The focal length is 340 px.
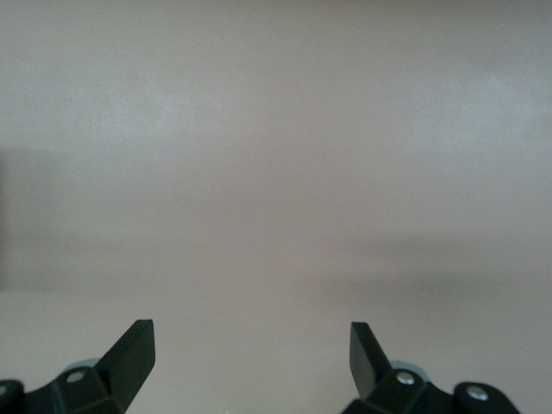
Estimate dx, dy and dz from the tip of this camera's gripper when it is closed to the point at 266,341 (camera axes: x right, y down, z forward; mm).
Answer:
(-11, 180, 434)

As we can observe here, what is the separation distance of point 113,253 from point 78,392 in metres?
0.532

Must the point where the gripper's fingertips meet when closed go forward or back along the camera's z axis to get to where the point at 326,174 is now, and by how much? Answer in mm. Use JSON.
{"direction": "forward", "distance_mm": 393}

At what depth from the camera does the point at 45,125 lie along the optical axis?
1.809 ft

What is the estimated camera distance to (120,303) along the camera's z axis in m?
0.591

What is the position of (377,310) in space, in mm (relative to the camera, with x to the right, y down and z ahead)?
(175, 181, 587)

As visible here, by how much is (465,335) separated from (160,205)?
58.2 centimetres

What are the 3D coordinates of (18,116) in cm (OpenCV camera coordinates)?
(-43.2, -15.2, 55.0)

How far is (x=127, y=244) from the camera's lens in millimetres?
577

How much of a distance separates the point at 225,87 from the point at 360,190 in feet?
0.916

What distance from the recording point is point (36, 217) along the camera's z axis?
57.2 centimetres

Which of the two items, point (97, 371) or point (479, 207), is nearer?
point (97, 371)

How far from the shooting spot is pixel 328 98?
541 millimetres

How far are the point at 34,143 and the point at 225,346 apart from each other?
1.572ft

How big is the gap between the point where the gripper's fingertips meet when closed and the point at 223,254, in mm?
422

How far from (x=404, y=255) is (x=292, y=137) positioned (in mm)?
277

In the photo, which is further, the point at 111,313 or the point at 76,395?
the point at 111,313

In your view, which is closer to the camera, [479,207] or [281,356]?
[479,207]

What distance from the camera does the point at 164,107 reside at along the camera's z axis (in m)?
0.545

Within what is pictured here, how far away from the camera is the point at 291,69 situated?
535 millimetres

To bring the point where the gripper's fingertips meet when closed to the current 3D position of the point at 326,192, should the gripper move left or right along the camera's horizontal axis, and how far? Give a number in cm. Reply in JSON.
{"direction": "right", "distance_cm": 9.2}

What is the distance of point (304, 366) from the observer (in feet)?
1.979

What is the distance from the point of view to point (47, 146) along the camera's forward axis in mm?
556

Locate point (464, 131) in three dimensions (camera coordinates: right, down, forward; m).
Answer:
(0.306, -0.126, 0.545)

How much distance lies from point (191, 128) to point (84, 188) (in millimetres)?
213
